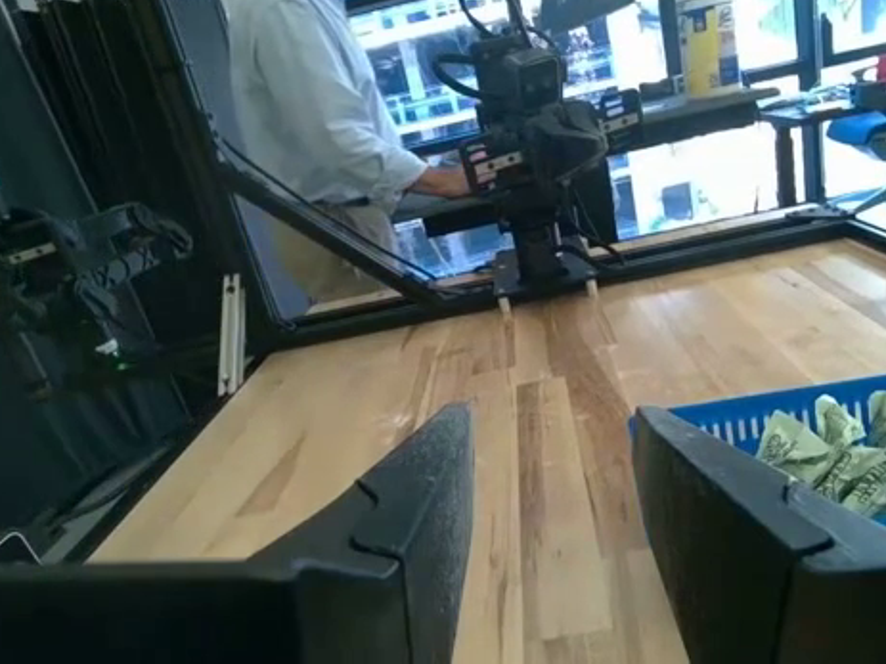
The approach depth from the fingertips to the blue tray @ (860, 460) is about 15.5 cm.
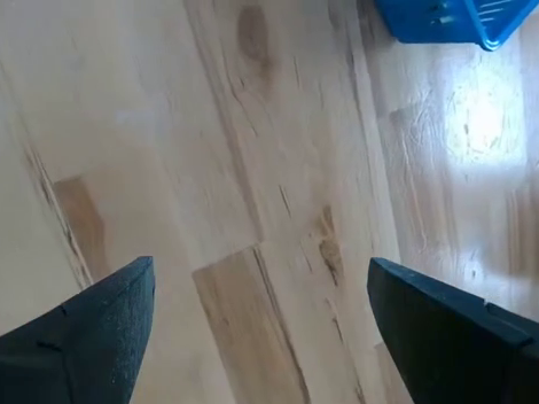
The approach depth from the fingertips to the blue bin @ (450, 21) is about 9.7 cm.
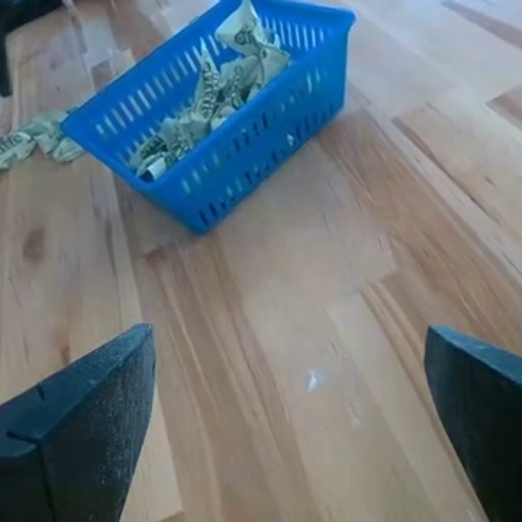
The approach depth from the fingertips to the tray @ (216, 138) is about 15.6 cm.
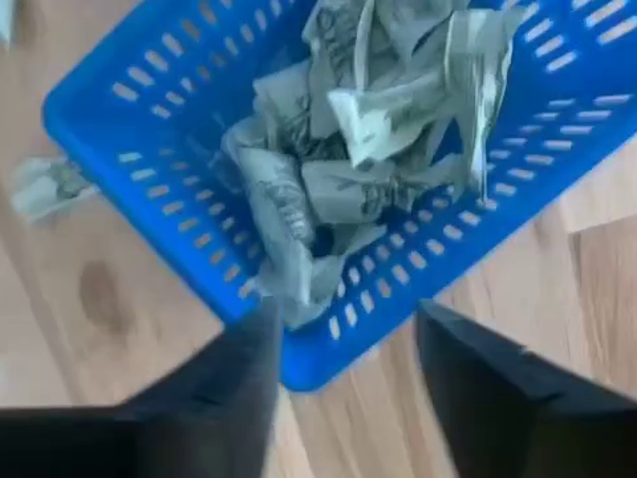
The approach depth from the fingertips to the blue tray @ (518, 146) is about 5.2 cm.
